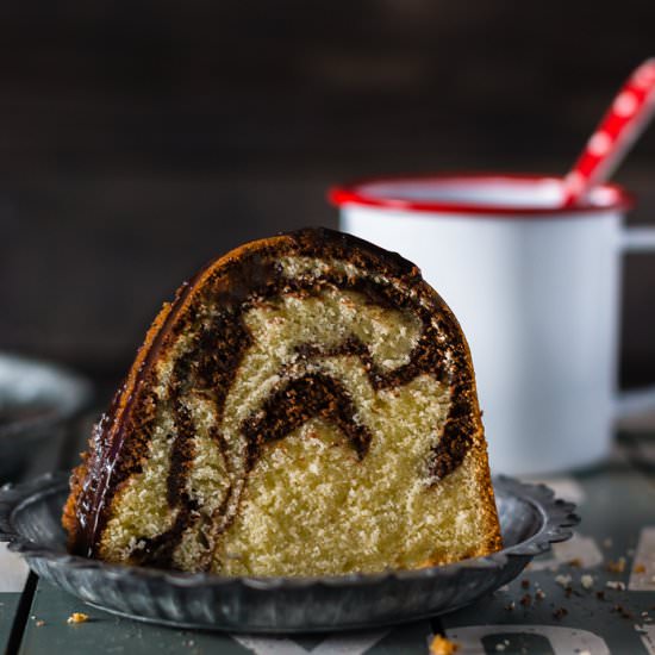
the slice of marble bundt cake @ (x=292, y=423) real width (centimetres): 8.6
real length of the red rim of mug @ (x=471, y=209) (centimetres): 8.4
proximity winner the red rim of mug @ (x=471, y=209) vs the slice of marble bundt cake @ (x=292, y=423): slice of marble bundt cake
